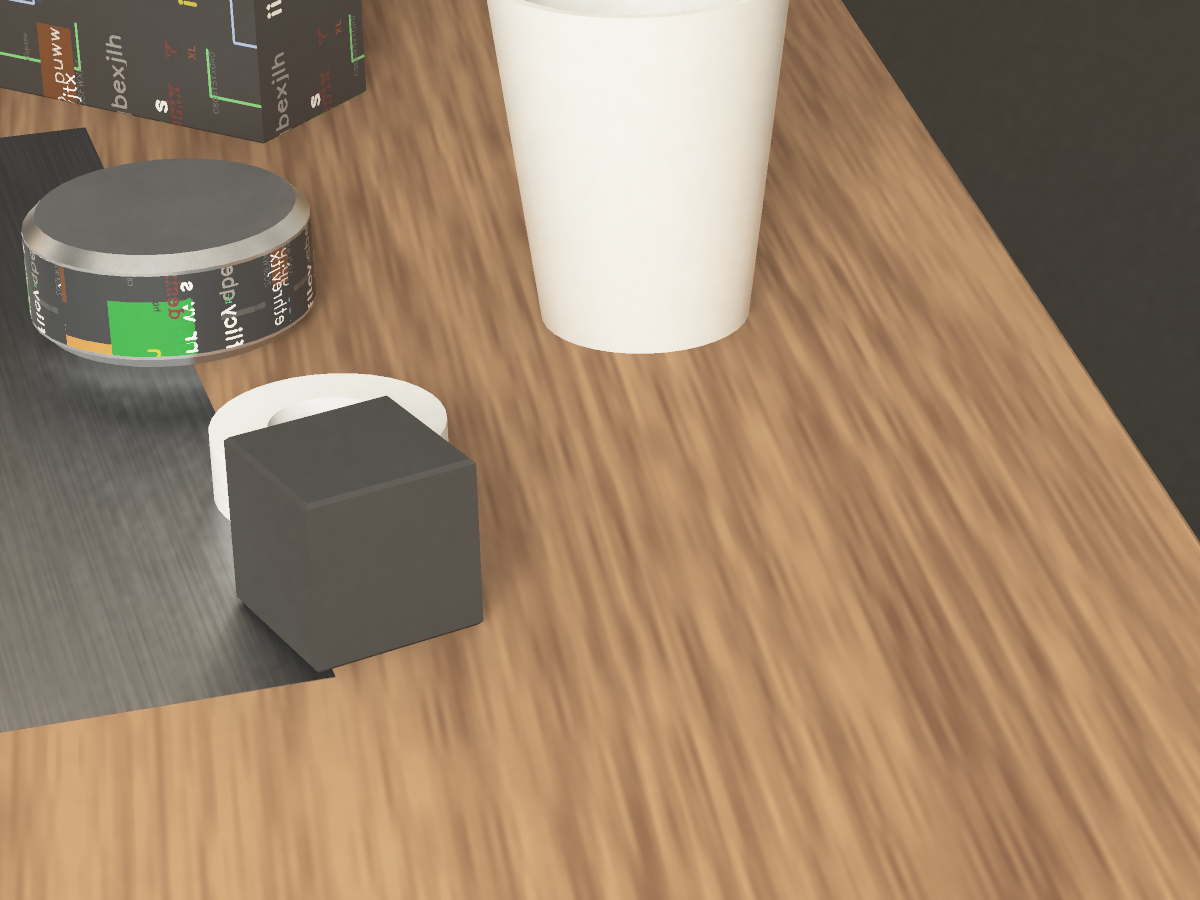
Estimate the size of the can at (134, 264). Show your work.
True size ≈ 8.3 cm
Edge pixels: (26, 272), (312, 252)
Size in the image = √((312 - 26)² + (272 - 252)²) = 287 px
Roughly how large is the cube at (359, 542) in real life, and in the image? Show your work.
True size ≈ 6.2 cm
Edge pixels: (325, 412), (388, 651)
Size in the image = √((388 - 325)² + (651 - 412)²) = 247 px
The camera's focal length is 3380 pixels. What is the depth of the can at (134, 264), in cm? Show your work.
Depth = focal length × true size / size in the image = 3380 × 8.3 / 287 = 97.7 cm
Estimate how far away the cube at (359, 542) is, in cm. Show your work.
Depth = focal length × true size / size in the image = 3380 × 6.2 / 247 = 84.8 cm
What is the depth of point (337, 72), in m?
1.168
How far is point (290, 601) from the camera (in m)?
0.816
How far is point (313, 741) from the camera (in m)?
0.785
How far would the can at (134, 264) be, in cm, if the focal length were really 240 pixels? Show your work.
Depth = focal length × true size / size in the image = 240 × 8.3 / 287 = 6.9 cm
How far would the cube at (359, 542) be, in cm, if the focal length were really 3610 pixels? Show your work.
Depth = focal length × true size / size in the image = 3610 × 6.2 / 247 = 90.6 cm
